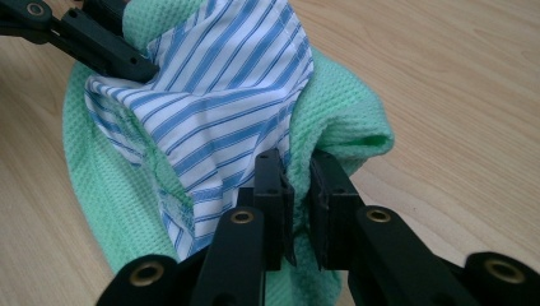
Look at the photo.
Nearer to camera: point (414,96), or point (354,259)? point (354,259)
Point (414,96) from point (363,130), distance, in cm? 13.6
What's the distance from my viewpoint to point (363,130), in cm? 9.4
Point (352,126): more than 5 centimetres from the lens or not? Yes
